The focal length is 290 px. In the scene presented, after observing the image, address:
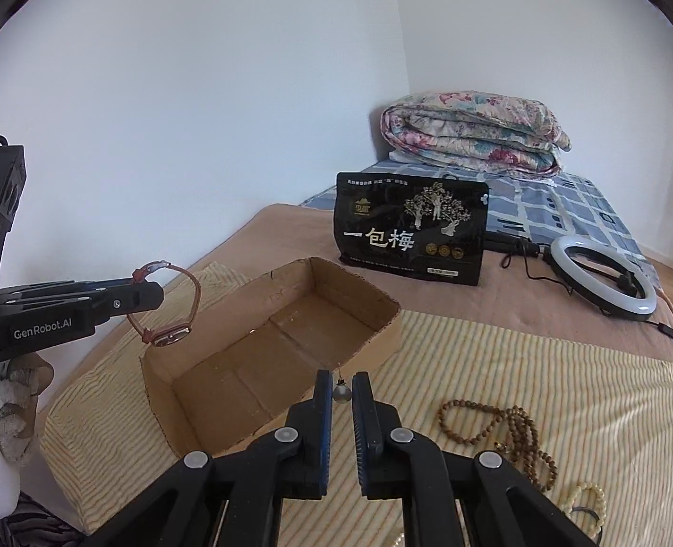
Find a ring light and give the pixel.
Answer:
(604,277)

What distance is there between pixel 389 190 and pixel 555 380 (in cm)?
33.9

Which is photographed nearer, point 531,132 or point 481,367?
point 481,367

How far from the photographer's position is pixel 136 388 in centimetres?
30.0

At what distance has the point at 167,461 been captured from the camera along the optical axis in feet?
0.719

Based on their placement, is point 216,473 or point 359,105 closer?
point 216,473

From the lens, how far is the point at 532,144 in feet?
2.613

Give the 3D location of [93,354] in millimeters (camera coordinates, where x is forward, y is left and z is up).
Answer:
(364, 428, -129)

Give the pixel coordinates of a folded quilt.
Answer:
[472, 130]

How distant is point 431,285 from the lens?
417 millimetres

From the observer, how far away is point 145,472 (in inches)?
8.05

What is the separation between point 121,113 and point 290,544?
0.640 m

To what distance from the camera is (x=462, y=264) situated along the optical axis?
1.281 feet

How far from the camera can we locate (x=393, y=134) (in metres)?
1.047

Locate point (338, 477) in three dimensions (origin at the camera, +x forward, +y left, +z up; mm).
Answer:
(204, -2, -172)

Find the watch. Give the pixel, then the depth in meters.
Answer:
(172,336), 0.177 meters

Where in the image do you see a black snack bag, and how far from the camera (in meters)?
[413, 229], 0.419 meters

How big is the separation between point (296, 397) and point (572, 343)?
346 mm

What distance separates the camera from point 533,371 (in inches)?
10.15

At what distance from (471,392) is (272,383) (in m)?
0.212

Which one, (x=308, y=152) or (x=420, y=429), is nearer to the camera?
(x=420, y=429)

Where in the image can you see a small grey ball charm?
(340, 393)
